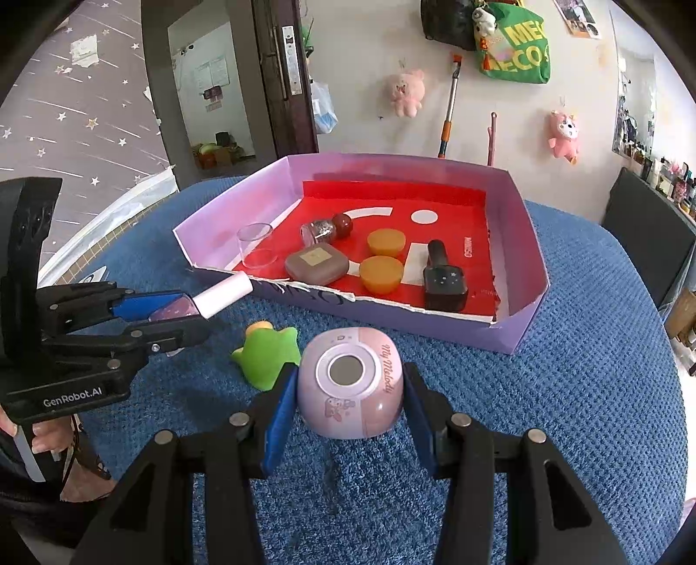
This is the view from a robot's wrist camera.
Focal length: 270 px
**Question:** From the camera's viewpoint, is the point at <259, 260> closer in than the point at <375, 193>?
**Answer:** yes

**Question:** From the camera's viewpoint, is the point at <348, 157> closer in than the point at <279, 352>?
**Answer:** no

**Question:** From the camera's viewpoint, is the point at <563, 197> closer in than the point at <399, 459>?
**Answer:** no

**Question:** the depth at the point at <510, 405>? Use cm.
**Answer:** 14.0 cm

